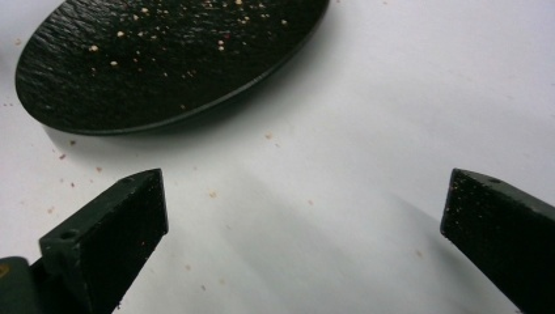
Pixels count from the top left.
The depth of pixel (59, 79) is eighteen centimetres.
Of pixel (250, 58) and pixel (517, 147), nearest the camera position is pixel (517, 147).
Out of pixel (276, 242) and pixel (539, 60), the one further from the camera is pixel (539, 60).
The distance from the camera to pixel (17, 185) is sixteen centimetres.
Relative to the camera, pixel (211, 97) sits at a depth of thirteen centimetres.
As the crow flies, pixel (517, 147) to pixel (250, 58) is thirteen centimetres.
